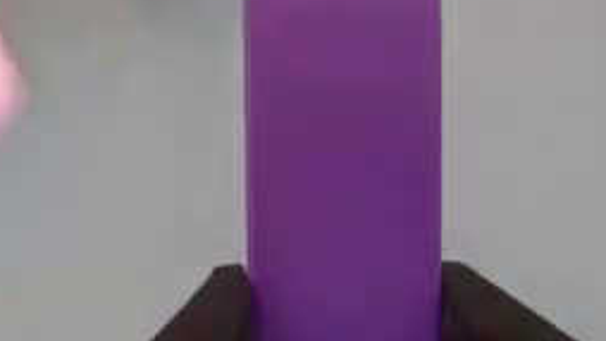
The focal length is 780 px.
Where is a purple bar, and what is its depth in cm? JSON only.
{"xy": [342, 34], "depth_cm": 9.4}
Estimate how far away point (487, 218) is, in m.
0.248
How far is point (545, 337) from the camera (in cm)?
8.1
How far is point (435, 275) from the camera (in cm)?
9.4
